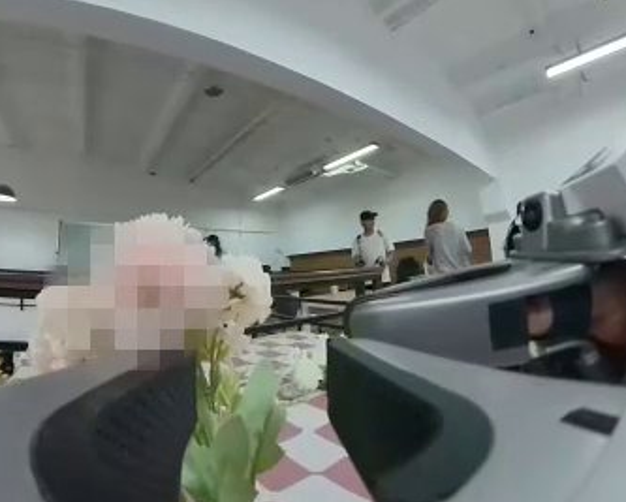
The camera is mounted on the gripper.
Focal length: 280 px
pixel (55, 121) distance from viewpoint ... 3.29 metres
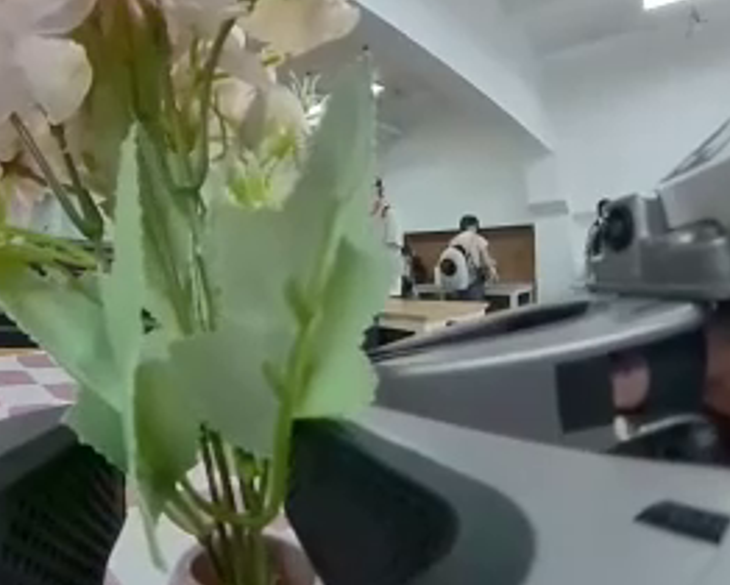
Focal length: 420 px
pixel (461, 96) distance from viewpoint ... 3.24 metres
